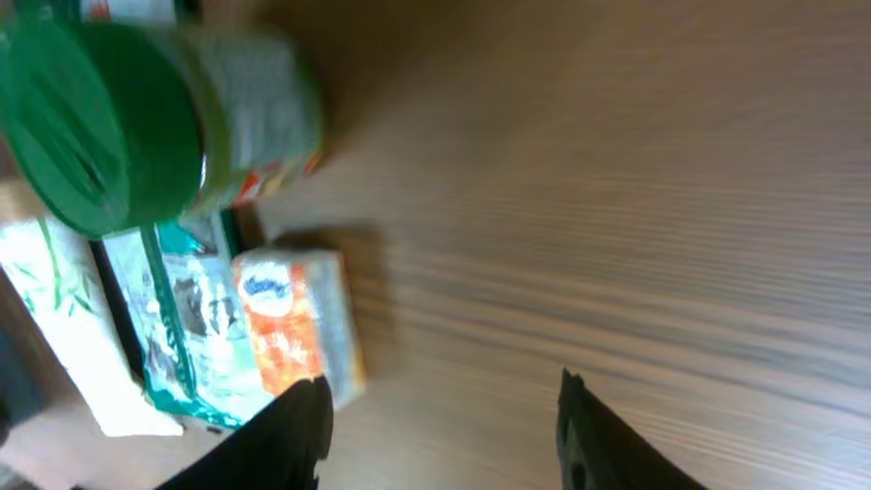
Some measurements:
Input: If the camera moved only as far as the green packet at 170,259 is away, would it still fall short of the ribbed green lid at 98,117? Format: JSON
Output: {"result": "no"}
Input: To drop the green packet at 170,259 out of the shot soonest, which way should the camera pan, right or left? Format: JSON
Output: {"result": "right"}
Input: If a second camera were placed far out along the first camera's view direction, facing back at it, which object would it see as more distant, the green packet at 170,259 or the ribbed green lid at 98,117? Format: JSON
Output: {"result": "the ribbed green lid"}
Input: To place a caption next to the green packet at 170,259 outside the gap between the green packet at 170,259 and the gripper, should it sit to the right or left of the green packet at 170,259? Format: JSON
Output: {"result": "left"}
